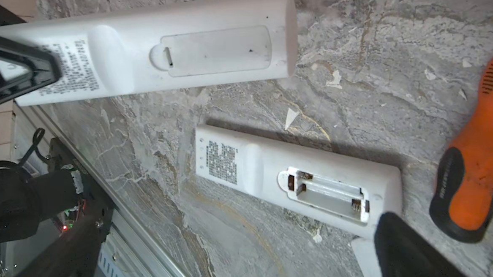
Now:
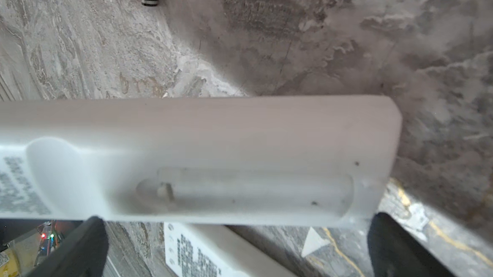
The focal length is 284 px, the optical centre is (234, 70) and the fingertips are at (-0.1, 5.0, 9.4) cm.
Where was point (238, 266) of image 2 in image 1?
[248, 142]
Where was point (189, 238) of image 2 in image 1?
[215, 140]
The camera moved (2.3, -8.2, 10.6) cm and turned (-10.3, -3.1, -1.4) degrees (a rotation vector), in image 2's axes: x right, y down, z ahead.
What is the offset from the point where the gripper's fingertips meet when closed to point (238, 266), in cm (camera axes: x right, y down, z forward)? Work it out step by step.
In image 1: (248, 142)
Lens distortion: small
With the camera's turn undone = (248, 142) rotated by (10.3, 3.1, 1.4) degrees = (262, 90)
Parallax in y = 90 - 266 = -176 px
Pixels from centre = 90 - 70 = 20 px
Depth = (focal length × move down - pixels from centre × move ahead) / parallax = (284 × (-8.2) - 20 × 10.6) / (-176) = (-2328.8 - 212) / (-176) = -2540.8 / (-176) = 14.4 cm
Right of the camera ≈ 0.2 cm
Down from the camera ≈ 9.3 cm
From the fingertips = (right, down, depth) - fingertips = (0.2, 9.3, 14.4) - (-0.1, 5.0, 9.4) = (0.3, 4.3, 5.0) cm
Between the fingers? no
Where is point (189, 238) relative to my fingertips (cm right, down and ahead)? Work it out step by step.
In image 1: (215, 140)
Lens distortion: small
With the camera's turn undone = (215, 140) rotated by (10.3, 3.1, 1.4) degrees = (230, 87)
Parallax in y = 87 - 238 = -151 px
Pixels from centre = 87 - 70 = 17 px
Depth = (focal length × move down - pixels from centre × move ahead) / parallax = (284 × (-8.2) - 17 × 10.6) / (-151) = (-2328.8 - 180.2) / (-151) = -2509 / (-151) = 16.6 cm
Right of the camera ≈ -2.6 cm
Down from the camera ≈ 9.2 cm
From the fingertips = (right, down, depth) - fingertips = (-2.6, 9.2, 16.6) - (-0.1, 5.0, 9.4) = (-2.5, 4.2, 7.2) cm
Between the fingers? no
